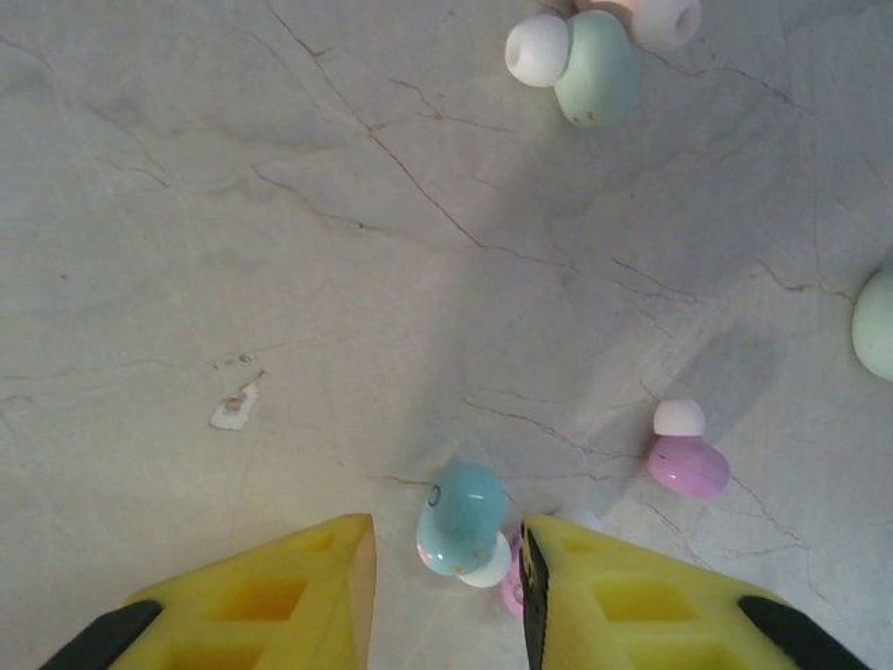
### Can you estimate how far the blue earbud located at [461, 515] is from the pink bud located at [509, 588]? Write numbers in words.
Three centimetres

